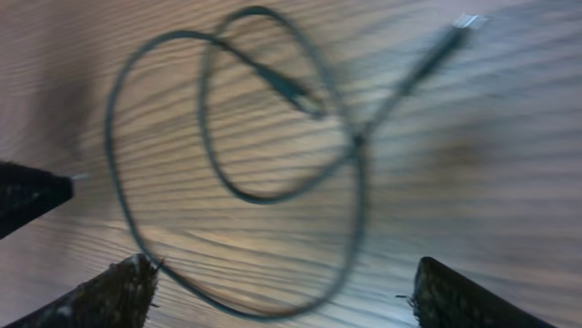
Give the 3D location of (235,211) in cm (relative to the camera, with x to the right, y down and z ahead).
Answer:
(-3.5, 3.3, 19.6)

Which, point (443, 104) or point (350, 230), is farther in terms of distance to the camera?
point (350, 230)

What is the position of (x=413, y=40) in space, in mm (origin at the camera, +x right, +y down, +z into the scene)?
(59, -57, 139)

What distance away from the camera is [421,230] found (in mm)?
147

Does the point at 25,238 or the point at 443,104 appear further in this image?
the point at 25,238

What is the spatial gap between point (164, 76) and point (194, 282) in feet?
0.500

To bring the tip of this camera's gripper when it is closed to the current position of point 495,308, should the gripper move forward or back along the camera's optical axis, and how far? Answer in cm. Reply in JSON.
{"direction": "back", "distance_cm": 3.2}

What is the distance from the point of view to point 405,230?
0.494 ft

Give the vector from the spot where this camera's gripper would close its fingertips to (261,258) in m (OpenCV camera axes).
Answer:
(-0.017, 0.027, 0.096)

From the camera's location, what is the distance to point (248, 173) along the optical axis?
0.615 ft

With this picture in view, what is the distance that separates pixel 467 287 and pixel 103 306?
8.7cm

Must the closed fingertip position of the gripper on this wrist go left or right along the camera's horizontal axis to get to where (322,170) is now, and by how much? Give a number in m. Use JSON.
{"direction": "right", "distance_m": 0.019}

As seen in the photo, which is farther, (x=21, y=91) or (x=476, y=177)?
(x=21, y=91)

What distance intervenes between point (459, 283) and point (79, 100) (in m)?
0.302

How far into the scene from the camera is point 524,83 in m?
0.123

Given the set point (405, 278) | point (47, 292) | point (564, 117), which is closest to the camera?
point (564, 117)

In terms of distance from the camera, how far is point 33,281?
0.333 meters

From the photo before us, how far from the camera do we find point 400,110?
5.70 inches

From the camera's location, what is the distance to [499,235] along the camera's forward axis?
0.435 feet

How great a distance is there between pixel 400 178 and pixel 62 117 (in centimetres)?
29.6

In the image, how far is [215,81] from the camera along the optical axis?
0.190 meters

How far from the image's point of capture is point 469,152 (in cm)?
13.4

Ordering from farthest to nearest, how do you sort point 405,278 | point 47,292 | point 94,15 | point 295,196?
point 47,292
point 94,15
point 295,196
point 405,278

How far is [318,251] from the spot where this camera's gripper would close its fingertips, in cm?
8.2

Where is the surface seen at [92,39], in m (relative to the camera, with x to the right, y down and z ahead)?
(-0.160, -0.100, 0.239)

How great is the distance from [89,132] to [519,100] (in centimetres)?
30.1

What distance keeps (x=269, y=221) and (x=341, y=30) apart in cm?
11.7
